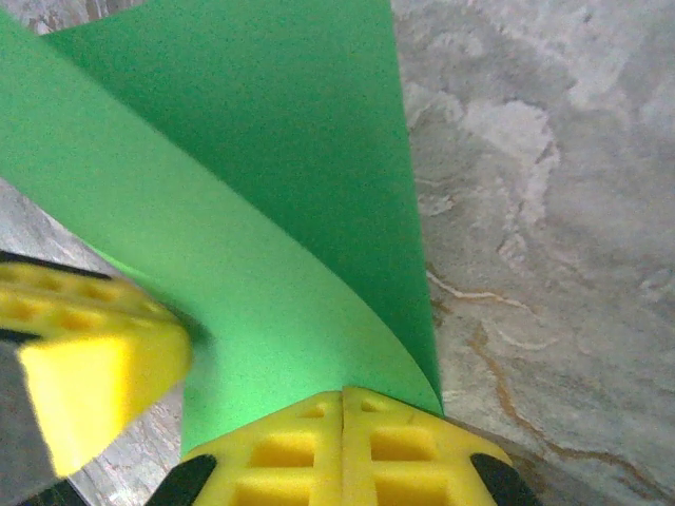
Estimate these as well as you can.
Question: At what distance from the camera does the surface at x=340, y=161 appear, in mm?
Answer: 76 mm

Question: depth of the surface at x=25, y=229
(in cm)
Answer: 22.9 cm

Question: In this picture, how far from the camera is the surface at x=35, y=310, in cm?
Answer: 10.5 cm

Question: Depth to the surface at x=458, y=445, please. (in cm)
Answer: 6.5 cm

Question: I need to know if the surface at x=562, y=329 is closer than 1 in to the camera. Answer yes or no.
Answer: no

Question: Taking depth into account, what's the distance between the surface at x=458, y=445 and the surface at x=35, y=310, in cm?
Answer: 10.6 cm

